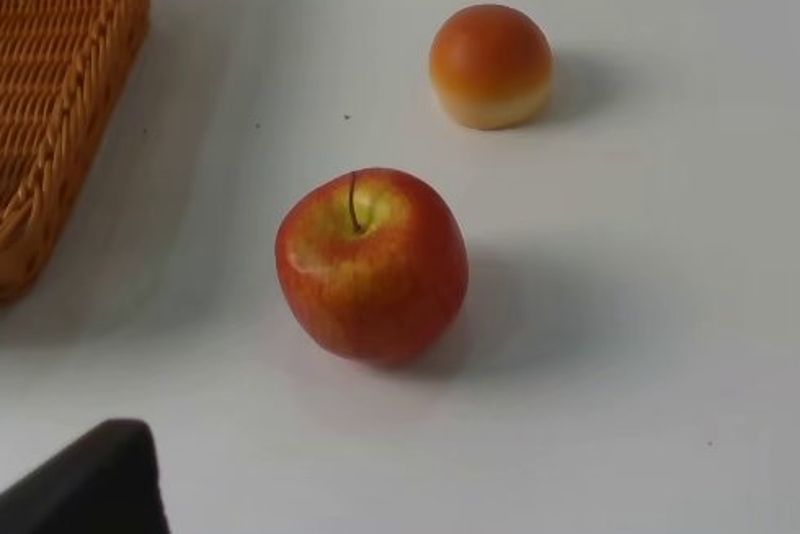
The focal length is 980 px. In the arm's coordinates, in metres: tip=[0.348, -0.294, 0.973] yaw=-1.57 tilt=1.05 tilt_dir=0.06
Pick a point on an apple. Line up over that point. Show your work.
Apple: at (369, 249)
Where the gripper would land: below the picture
Offset right in the picture: about -0.080 m
Offset up in the picture: about 0.174 m
Picture right, in the arm's axes = (cos(yaw), sin(yaw)) = (cos(-1.57), sin(-1.57)) = (0.001, -1.000)
Picture up, in the arm's axes = (-sin(yaw), cos(yaw)) = (1.000, 0.001)
Move = offset right * picture right + offset up * picture up = -0.080 * (0.001, -1.000) + 0.174 * (1.000, 0.001) = (0.174, 0.080) m
Target = tip + move = (0.348, -0.294) + (0.174, 0.080) = (0.522, -0.214) m
Distance to move = sqrt(0.174^2 + 0.080^2) = 0.192 m
Lined up to begin with (within 0.02 m)? 0.192 >= 0.02, so no
